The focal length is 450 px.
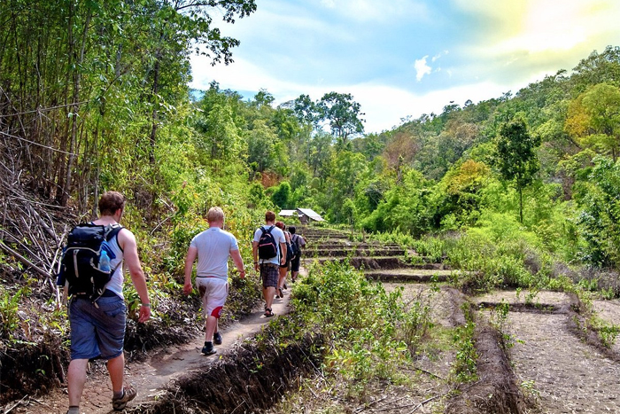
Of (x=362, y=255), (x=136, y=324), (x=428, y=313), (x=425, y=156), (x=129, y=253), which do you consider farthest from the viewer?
(x=425, y=156)

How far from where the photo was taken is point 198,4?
905 centimetres

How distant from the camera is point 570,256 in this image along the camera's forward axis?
60.2 ft

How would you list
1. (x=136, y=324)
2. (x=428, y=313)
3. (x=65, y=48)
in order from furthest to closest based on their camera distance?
1. (x=428, y=313)
2. (x=65, y=48)
3. (x=136, y=324)

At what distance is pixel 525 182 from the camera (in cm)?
2305

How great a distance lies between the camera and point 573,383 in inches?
269

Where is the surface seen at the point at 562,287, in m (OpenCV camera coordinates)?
(8.25, 2.63, 14.75)

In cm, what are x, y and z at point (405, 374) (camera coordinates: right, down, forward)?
(131, 231, 623)

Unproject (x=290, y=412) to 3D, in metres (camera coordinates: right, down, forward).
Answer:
(-0.20, 2.13, 4.70)

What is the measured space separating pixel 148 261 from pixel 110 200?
124 inches

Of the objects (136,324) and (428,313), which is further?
(428,313)

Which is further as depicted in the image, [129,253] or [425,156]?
[425,156]

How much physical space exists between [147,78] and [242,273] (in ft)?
20.7

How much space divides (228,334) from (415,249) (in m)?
17.3

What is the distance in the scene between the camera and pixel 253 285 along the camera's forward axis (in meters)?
8.09

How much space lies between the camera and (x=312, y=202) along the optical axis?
45.1 meters

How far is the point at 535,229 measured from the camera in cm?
2203

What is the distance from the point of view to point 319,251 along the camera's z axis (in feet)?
62.8

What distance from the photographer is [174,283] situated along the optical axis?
19.2 ft

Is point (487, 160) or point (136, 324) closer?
point (136, 324)

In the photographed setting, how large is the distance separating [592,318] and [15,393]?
1105 cm

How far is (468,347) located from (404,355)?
0.94 meters

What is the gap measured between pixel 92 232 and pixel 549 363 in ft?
25.1
